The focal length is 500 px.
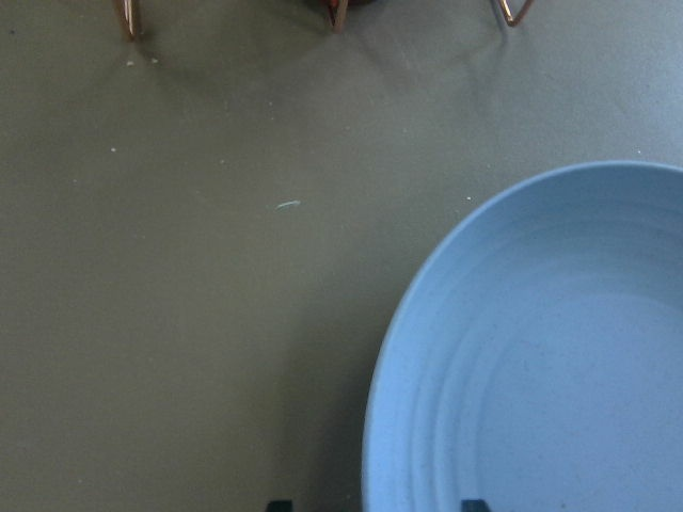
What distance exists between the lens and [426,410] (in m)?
0.169

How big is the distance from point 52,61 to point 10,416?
13.8 centimetres

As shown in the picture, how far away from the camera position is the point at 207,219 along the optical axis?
190 mm

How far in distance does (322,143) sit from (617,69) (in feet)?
0.515

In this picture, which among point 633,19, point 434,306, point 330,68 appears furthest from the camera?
point 633,19

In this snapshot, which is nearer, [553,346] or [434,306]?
[434,306]

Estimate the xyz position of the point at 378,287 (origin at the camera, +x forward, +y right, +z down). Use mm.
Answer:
(192, 14, 11)

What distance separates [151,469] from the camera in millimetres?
160

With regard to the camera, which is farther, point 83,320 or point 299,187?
point 299,187

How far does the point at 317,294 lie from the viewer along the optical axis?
0.613 ft

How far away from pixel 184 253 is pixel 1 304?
0.204 feet

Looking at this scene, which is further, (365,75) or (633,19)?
(633,19)

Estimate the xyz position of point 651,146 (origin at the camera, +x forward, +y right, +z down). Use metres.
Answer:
(0.235, 0.147, -0.053)

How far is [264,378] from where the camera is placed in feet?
0.572

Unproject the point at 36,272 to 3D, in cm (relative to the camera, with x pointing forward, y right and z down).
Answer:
(17.4, -10.7, 0.5)

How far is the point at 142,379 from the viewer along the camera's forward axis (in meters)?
0.168

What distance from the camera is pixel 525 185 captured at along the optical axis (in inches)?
7.03

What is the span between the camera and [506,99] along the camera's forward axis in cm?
23.0

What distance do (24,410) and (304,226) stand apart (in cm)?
11.3

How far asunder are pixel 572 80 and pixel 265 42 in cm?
14.7

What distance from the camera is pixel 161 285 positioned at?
179 mm

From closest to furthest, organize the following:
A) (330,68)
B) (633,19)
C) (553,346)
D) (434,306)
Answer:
(434,306)
(553,346)
(330,68)
(633,19)

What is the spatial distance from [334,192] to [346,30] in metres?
0.083
